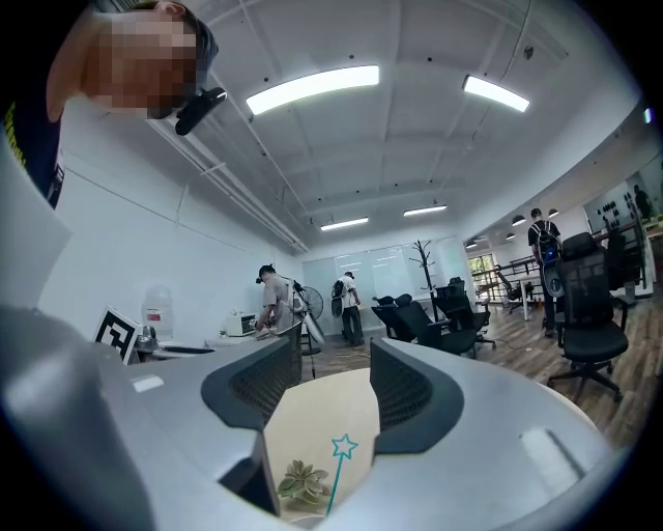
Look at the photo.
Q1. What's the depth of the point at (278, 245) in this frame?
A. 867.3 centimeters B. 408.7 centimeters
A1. B.

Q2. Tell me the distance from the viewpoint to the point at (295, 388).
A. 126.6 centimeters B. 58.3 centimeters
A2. B.

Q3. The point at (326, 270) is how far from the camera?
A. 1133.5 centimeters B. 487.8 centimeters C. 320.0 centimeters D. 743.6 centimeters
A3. B.

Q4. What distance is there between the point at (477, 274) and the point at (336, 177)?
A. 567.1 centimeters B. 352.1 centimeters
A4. A.

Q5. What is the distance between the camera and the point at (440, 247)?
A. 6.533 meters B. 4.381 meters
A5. B.

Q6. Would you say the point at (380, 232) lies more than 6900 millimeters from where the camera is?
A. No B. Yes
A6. A.

